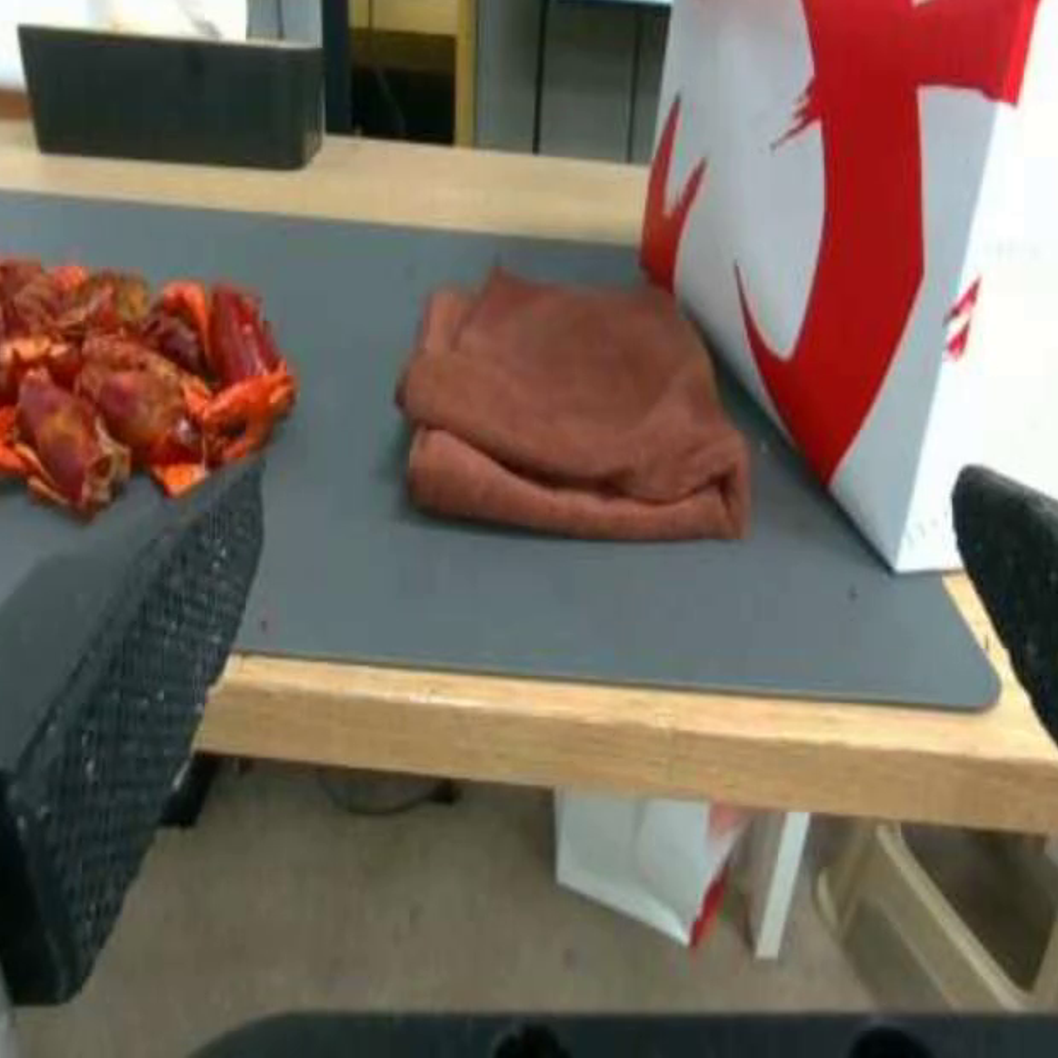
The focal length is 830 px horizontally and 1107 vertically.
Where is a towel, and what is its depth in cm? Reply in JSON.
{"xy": [563, 412], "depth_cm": 34.0}
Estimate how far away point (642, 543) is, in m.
0.318
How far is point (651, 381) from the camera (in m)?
0.386
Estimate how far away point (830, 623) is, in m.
0.286
